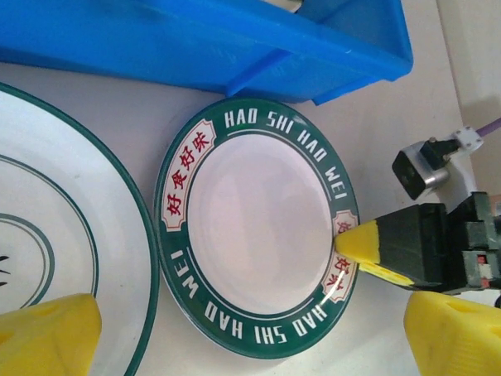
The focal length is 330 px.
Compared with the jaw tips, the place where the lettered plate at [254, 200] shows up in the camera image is higher.
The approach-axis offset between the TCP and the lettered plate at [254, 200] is 146 mm.
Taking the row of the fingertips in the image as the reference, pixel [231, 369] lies below it.
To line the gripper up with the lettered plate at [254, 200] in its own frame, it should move 3 mm right and 42 mm down.
